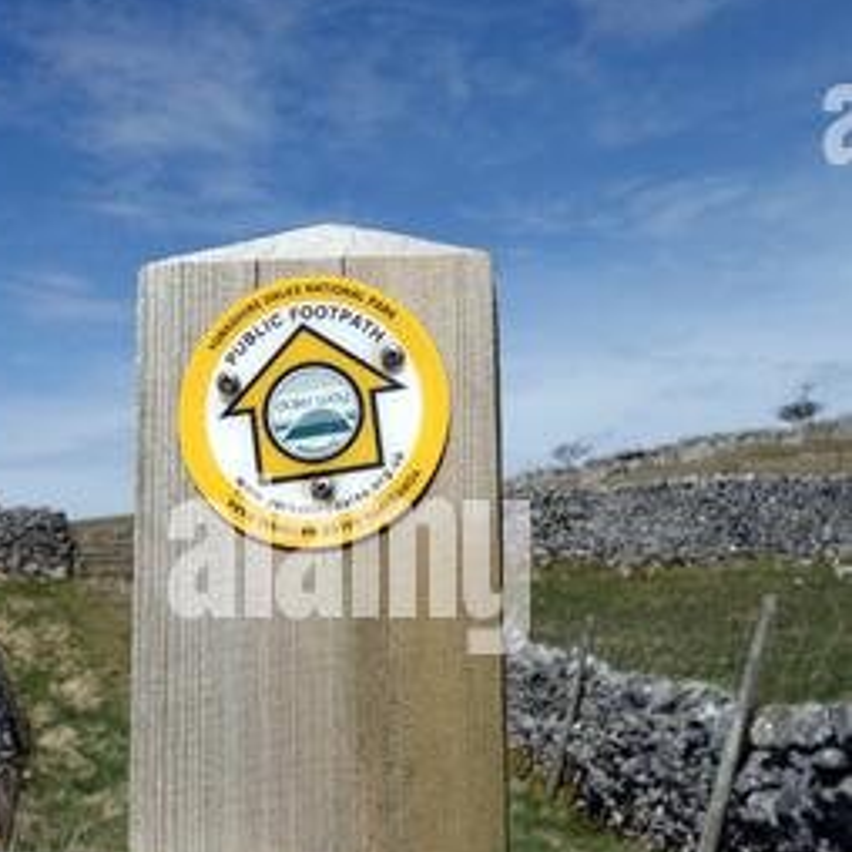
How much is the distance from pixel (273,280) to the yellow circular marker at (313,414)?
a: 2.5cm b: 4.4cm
b: 4.4cm

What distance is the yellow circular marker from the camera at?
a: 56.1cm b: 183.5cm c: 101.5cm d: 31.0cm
a: 56.1cm

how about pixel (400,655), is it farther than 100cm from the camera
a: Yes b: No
b: No

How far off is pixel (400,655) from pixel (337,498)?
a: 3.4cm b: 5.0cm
b: 5.0cm

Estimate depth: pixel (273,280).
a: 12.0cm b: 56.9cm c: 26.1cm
b: 56.9cm

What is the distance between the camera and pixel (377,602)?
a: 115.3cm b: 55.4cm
b: 55.4cm

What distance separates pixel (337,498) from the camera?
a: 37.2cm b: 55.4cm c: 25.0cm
b: 55.4cm

